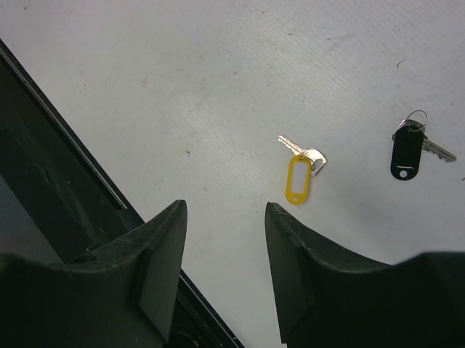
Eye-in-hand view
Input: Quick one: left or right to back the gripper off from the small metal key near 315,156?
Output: Left.
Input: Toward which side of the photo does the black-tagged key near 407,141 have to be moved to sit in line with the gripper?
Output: Left.
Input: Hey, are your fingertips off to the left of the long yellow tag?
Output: Yes.
